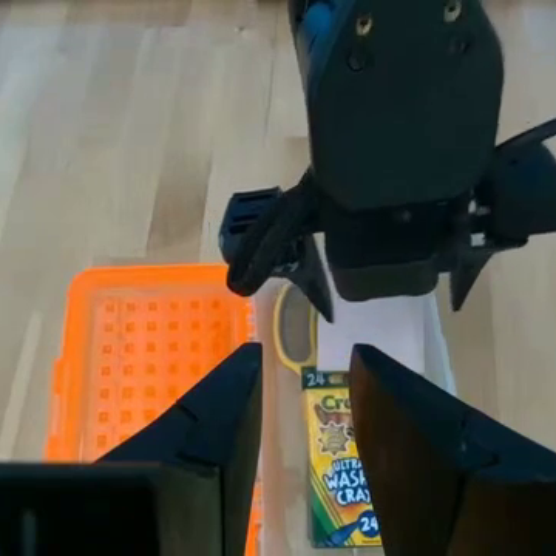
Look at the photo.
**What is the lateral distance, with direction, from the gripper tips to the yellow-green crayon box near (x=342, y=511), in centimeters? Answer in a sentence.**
Lining my fingers up with the yellow-green crayon box near (x=342, y=511) takes a sideways move of 3.8 cm right.

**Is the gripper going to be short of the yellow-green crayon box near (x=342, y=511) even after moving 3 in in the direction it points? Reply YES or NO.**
YES

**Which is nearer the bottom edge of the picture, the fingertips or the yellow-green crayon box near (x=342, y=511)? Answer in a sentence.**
The yellow-green crayon box near (x=342, y=511) is closer to the bottom edge than the fingertips.

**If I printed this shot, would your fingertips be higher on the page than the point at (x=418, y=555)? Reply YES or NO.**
YES.

